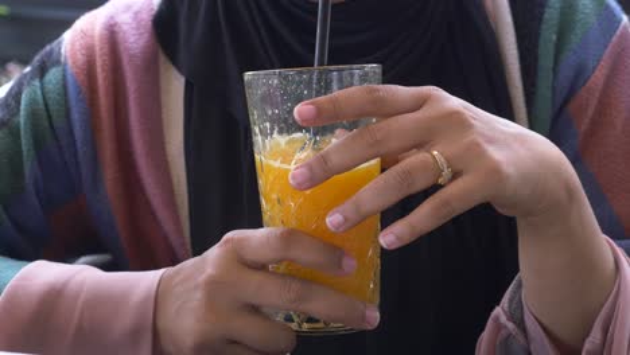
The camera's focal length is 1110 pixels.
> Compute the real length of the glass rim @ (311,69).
7.6 centimetres
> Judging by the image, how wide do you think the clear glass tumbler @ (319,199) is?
6.8 centimetres
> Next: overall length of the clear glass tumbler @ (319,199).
15.0 centimetres
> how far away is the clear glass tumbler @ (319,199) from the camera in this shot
61.2 centimetres
